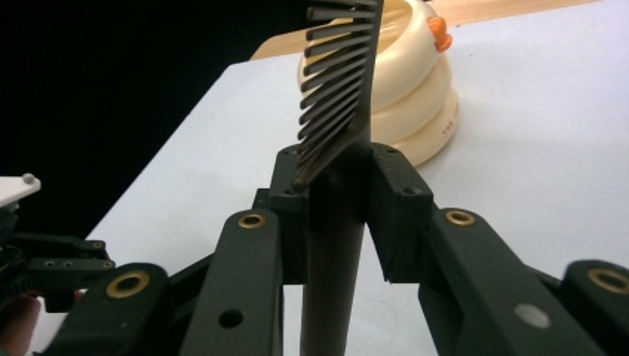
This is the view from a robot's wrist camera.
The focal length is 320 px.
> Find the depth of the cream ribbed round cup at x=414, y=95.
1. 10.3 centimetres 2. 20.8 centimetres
2. 20.8 centimetres
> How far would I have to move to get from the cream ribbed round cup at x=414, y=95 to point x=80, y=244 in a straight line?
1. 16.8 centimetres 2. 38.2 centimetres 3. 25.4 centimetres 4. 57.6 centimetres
3. 25.4 centimetres
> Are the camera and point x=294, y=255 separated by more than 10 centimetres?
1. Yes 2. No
2. No
